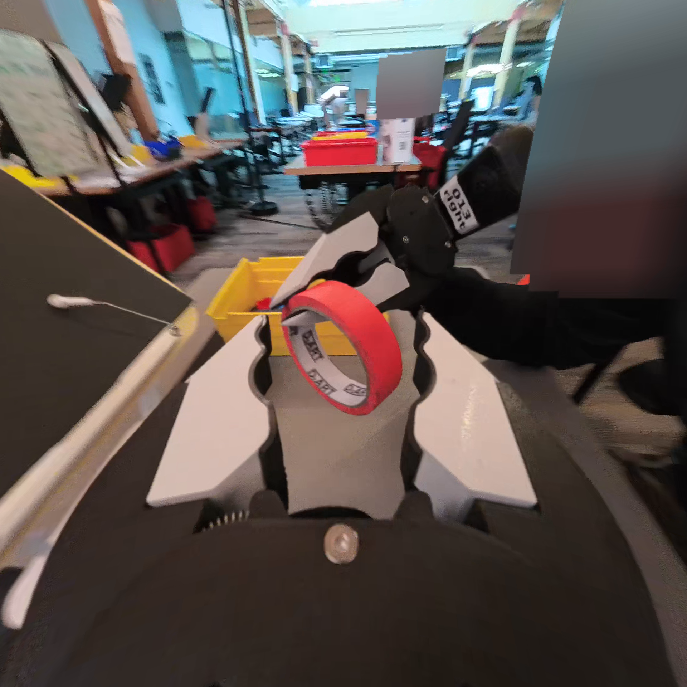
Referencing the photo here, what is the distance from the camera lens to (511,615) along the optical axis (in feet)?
0.14

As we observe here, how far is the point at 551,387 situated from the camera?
0.44 meters

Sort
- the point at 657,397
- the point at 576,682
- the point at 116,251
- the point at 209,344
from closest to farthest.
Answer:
the point at 576,682 < the point at 116,251 < the point at 657,397 < the point at 209,344

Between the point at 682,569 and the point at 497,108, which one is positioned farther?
the point at 497,108

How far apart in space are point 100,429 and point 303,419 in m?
0.24

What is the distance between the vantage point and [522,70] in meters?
4.84

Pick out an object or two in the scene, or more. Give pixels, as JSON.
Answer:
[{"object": "tape", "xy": [344, 347]}]

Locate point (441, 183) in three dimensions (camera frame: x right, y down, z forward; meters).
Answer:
(0.758, -1.241, 2.240)

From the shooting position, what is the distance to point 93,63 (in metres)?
4.70

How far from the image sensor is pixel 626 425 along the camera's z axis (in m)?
1.22

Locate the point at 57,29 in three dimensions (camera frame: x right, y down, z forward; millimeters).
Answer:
(-4154, -4554, 4185)

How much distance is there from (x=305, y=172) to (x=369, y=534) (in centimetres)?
183.8

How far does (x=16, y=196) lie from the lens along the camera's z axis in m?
0.28

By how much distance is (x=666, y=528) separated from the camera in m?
0.31

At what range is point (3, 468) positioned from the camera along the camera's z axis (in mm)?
182

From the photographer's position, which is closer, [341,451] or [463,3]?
[341,451]

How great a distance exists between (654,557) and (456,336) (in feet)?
0.95

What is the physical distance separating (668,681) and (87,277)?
39.5 cm
